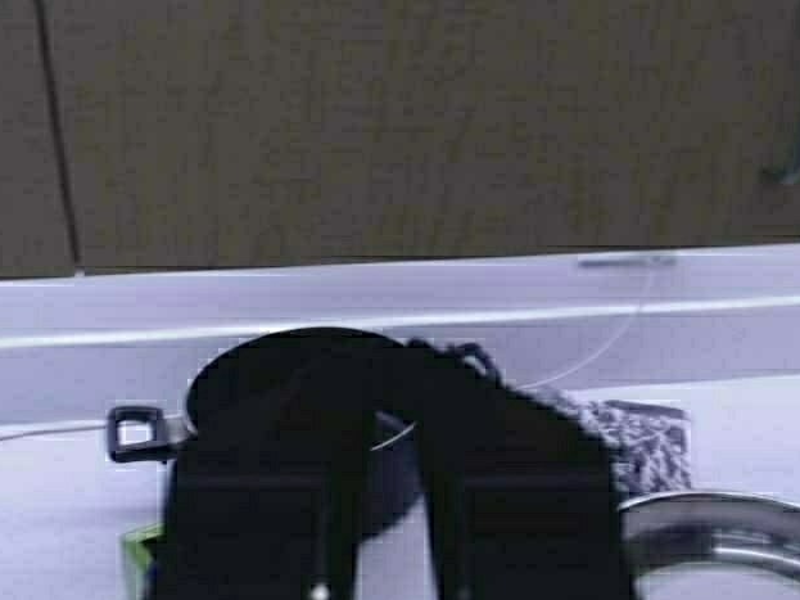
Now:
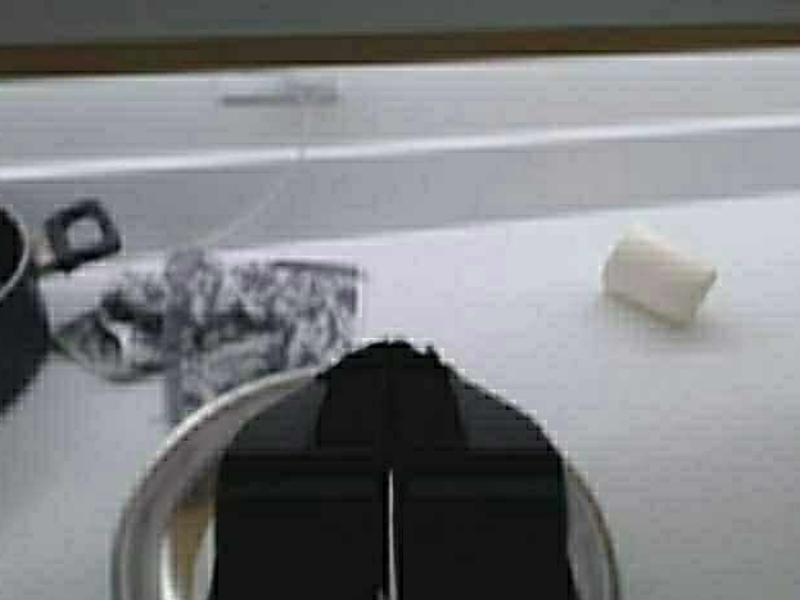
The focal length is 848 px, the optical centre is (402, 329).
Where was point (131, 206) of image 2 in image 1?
[495, 346]
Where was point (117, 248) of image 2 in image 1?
[498, 379]
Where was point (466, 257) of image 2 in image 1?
[778, 407]
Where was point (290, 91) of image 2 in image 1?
[640, 258]
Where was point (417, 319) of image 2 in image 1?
[744, 457]
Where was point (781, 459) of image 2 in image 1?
out of view
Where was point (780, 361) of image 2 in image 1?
out of view
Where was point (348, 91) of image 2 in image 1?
[686, 257]
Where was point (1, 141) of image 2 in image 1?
[405, 290]
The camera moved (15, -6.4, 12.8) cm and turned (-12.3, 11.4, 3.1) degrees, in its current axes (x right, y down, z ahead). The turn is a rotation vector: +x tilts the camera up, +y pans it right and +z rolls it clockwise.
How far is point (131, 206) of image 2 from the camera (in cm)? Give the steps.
Match in image 1: (495, 346)
Lens distortion: small
With the camera's turn undone = (495, 346) rotated by (12.3, -11.4, -3.1) degrees = (321, 161)
Disparity in x = 321 - 131 = 190 px
Pixels from centre = 321 - 402 = -81 px
Depth = (focal length * move right - pixels from centre * move ahead) / disparity = (848 * 15 - (-81) * 12.8) / 190 = (12720 - (-1036.8)) / 190 = 13756.8 / 190 = 72.4 cm
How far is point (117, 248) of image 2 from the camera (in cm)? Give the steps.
Match in image 1: (498, 379)
Lens distortion: small
With the camera's turn undone = (498, 379) rotated by (12.3, -11.4, -3.1) degrees = (326, 195)
Disparity in x = 326 - 117 = 209 px
Pixels from centre = 326 - 402 = -76 px
Depth = (focal length * move right - pixels from centre * move ahead) / disparity = (848 * 15 - (-76) * 12.8) / 209 = (12720 - (-972.8)) / 209 = 13692.8 / 209 = 65.5 cm
